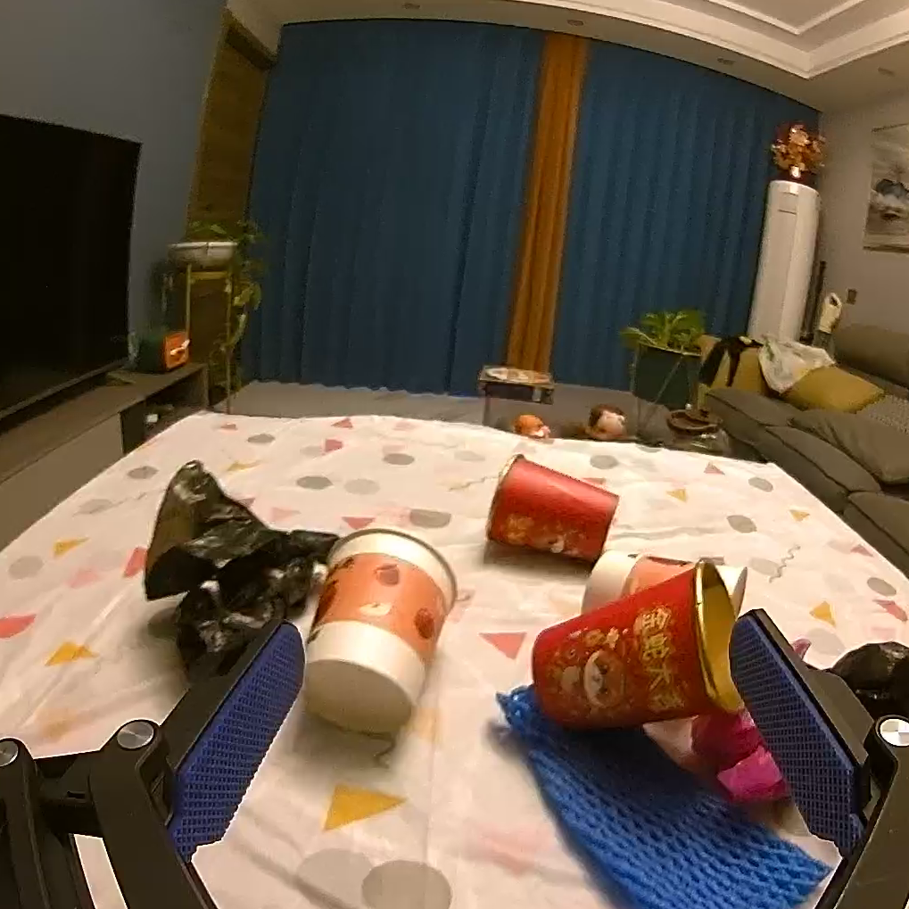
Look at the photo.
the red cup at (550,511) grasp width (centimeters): 5.6
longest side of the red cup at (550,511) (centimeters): 8.1
